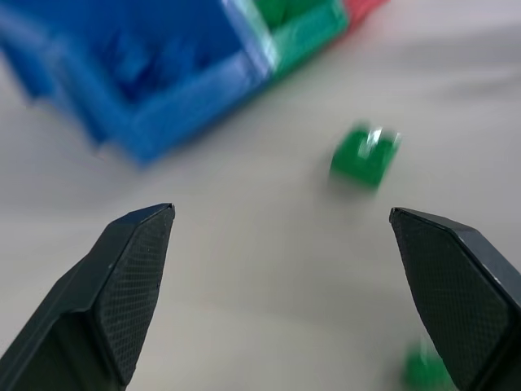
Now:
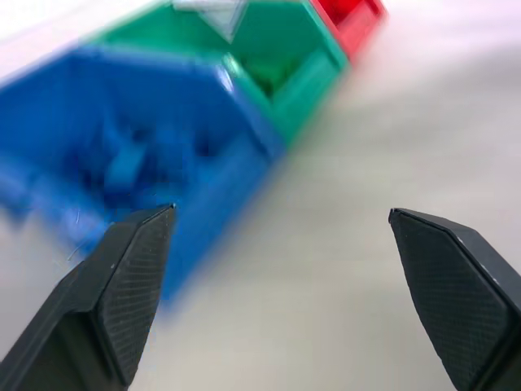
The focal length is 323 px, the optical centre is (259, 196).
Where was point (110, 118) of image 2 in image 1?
[126, 30]
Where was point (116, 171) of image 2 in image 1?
[122, 69]
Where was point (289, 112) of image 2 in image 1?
[280, 45]
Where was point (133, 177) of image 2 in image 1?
[136, 77]
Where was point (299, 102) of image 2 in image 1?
[291, 40]
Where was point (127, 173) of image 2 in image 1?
[132, 73]
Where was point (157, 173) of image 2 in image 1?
[157, 79]
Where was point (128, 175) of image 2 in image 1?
[132, 74]
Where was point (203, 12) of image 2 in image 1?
out of view
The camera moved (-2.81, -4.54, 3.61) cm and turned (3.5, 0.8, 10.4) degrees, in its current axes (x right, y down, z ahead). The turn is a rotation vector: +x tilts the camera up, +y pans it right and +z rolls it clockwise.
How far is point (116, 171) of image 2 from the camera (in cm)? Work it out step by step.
Match in image 1: (122, 69)
Lens distortion: small
Without the rotation = (122, 69) rotated by (-3.5, -0.8, -10.4) degrees = (101, 117)
Disparity in y = 117 - 171 = -54 px
Pixels from centre = 117 - 196 = -79 px
Depth = (focal length · move down - pixels from centre · move ahead) / disparity = (323 · (-4.54) - (-79) · 3.61) / (-54) = (-1466.42 - (-285.19)) / (-54) = -1181.23 / (-54) = 21.9 cm
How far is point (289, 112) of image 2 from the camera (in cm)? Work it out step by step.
Match in image 1: (280, 45)
Lens distortion: small
Without the rotation = (280, 45) rotated by (-3.5, -0.8, -10.4) degrees = (250, 67)
Disparity in y = 67 - 112 = -45 px
Pixels from centre = 67 - 196 = -129 px
Depth = (focal length · move down - pixels from centre · move ahead) / disparity = (323 · (-4.54) - (-129) · 3.61) / (-45) = (-1466.42 - (-465.69)) / (-45) = -1000.73 / (-45) = 22.2 cm
